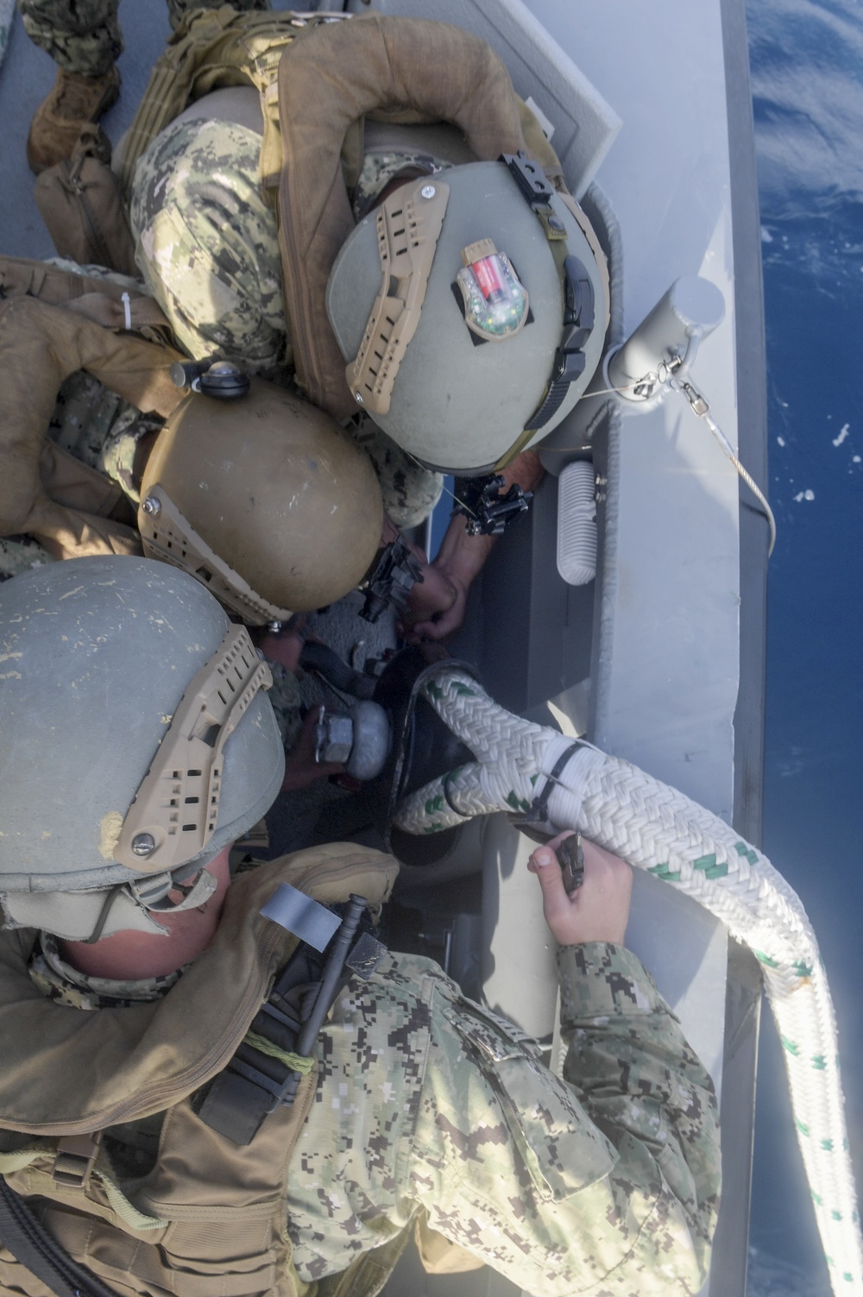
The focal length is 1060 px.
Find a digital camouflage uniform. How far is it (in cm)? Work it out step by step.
Location: (499, 1130)
Edges: (36, 985), (716, 1181)
Apparent span = sqrt((716 - 36)**2 + (1181 - 985)**2) = 708 px
True span ~ 52.9 cm
Depth = focal length * true span / apparent span = 1060 * 52.9 / 708 = 79.2 cm
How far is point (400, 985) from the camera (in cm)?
83.2
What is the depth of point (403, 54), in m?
0.921
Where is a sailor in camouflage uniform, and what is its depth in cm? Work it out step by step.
Location: (244, 268)
Edges: (159, 136), (415, 525)
Apparent span = sqrt((415 - 159)**2 + (525 - 136)**2) = 466 px
True span ~ 42.6 cm
Depth = focal length * true span / apparent span = 1060 * 42.6 / 466 = 96.9 cm
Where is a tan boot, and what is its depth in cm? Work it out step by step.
Location: (67, 115)
Edges: (28, 161), (110, 67)
Apparent span = sqrt((110 - 28)**2 + (161 - 67)**2) = 125 px
True span ~ 15.6 cm
Depth = focal length * true span / apparent span = 1060 * 15.6 / 125 = 132.3 cm
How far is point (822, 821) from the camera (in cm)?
151.5
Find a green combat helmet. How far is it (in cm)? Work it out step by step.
Location: (470, 312)
Edges: (447, 471), (491, 162)
Apparent span = sqrt((491 - 447)**2 + (471 - 162)**2) = 312 px
True span ~ 25.8 cm
Depth = focal length * true span / apparent span = 1060 * 25.8 / 312 = 87.7 cm
